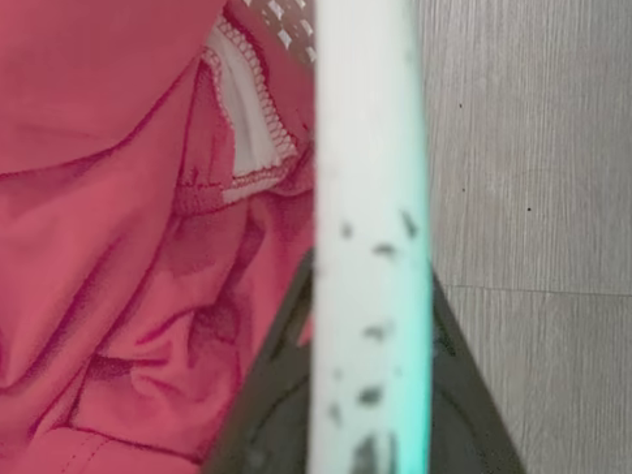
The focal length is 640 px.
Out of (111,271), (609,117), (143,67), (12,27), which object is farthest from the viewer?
(609,117)

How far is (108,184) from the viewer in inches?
6.56

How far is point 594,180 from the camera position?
0.442 m

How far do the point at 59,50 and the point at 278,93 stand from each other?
65 mm

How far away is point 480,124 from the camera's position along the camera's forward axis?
0.455 m

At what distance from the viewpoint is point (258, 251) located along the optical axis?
0.199 meters

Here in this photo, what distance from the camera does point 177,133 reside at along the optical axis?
171 mm

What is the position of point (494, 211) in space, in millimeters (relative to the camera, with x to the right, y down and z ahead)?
(127, -18, 454)

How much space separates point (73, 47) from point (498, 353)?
38.4cm

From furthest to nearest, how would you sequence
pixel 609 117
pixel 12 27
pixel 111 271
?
pixel 609 117, pixel 111 271, pixel 12 27

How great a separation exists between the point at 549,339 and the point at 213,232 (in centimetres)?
32.9

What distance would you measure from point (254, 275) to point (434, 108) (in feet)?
0.984

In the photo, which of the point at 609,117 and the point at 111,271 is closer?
the point at 111,271

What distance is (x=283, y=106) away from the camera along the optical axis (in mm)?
187

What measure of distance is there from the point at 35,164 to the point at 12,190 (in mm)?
14

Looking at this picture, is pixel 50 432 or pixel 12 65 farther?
pixel 50 432

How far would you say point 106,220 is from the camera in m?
0.169

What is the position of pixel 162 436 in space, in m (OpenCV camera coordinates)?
(-0.041, 0.053, 0.186)

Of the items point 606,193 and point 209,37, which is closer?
point 209,37

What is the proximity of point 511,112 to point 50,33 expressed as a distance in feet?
1.230

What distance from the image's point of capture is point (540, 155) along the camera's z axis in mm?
448

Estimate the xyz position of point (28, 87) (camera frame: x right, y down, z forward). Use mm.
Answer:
(-62, -32, 140)

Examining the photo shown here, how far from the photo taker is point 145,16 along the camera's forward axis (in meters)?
0.146
